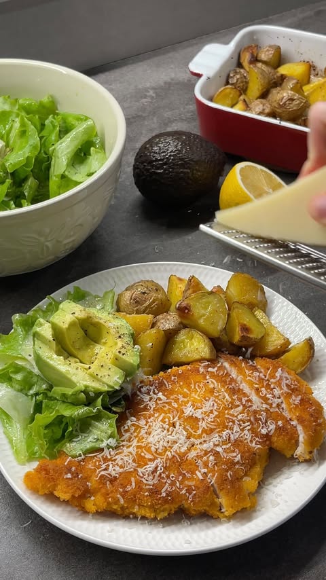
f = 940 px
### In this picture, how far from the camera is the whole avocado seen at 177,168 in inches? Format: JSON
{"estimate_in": 38.8}

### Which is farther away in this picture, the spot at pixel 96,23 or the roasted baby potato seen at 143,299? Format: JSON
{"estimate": "spot at pixel 96,23"}

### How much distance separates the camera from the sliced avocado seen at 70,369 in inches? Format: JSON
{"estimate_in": 30.2}

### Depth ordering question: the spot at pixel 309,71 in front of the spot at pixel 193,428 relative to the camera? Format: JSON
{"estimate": false}

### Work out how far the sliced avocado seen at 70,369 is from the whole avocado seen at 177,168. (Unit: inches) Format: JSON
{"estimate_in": 12.0}

